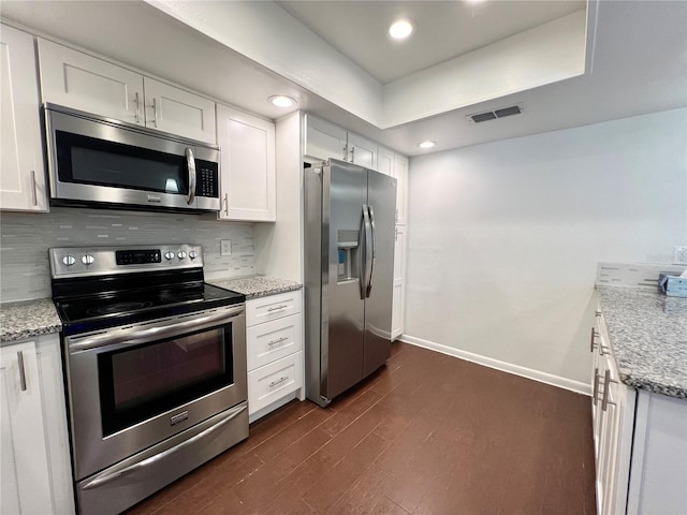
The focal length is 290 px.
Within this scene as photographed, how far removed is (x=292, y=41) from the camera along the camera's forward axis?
1646 millimetres

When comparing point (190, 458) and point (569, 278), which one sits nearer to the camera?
point (190, 458)

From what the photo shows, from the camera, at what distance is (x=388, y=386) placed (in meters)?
2.47

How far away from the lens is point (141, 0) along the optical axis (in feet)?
3.56

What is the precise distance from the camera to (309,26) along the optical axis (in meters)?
1.73

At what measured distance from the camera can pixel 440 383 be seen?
253 cm

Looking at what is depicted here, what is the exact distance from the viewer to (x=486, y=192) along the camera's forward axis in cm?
279

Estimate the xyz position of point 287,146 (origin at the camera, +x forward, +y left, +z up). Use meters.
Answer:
(2.18, 0.43, 0.85)

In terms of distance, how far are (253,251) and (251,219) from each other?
0.45 meters

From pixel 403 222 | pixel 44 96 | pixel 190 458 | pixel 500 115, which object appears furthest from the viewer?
pixel 403 222

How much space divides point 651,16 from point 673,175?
4.77 ft

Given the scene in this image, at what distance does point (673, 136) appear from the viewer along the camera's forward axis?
202cm

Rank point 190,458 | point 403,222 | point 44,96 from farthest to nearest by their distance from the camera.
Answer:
1. point 403,222
2. point 190,458
3. point 44,96

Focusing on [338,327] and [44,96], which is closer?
[44,96]

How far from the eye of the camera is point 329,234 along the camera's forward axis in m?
2.01

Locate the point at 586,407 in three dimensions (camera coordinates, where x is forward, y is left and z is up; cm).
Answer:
(222, -188, -116)

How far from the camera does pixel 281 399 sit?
2.19 m

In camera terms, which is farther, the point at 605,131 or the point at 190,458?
the point at 605,131

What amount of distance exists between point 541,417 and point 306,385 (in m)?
1.74

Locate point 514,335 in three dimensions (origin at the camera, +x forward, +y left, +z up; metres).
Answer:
(2.70, -1.61, -0.73)

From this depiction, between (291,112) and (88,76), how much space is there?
1128 millimetres

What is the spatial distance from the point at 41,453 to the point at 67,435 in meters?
0.08

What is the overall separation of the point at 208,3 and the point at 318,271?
1.54 metres
